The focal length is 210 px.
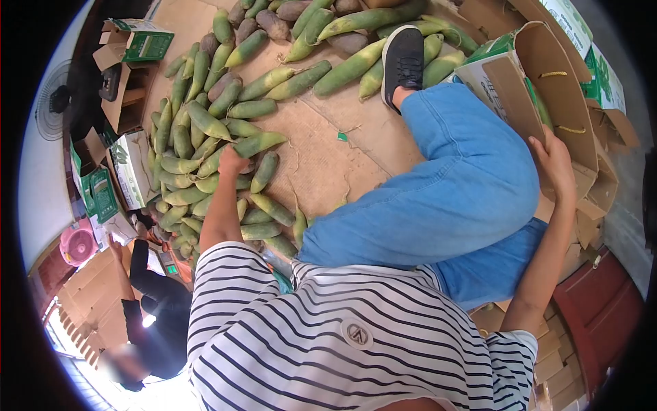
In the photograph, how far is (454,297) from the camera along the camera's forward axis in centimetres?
35.5

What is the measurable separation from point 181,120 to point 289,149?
411 millimetres

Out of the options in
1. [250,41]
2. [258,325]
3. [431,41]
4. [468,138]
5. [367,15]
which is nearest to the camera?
[258,325]

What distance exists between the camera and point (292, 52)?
48.4 centimetres

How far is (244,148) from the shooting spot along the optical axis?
0.57 metres

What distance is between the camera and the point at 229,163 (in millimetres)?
445

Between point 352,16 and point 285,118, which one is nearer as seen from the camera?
point 352,16

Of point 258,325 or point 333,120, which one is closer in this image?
point 258,325

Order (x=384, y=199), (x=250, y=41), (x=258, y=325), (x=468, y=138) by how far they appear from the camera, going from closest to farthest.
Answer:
1. (x=258, y=325)
2. (x=468, y=138)
3. (x=384, y=199)
4. (x=250, y=41)

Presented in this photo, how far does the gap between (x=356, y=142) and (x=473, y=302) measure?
0.52 metres

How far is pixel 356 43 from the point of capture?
0.44m

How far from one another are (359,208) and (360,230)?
0.134 ft

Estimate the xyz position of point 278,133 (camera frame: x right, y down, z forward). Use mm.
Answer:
(-191, -206, 606)

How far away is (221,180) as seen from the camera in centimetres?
39.8

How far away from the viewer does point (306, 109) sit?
592 millimetres

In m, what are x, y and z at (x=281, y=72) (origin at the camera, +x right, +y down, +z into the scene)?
(-0.166, -0.365, 0.501)

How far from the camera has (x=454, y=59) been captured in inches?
16.54

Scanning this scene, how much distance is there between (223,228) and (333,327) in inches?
9.64

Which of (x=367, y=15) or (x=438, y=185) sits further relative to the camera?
(x=367, y=15)

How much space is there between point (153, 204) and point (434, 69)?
1.38m

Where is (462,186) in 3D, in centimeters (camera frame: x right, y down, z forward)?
(13.1, -1.6, 19.8)

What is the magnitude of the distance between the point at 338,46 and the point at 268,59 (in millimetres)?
242

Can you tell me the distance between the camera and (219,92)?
533 millimetres
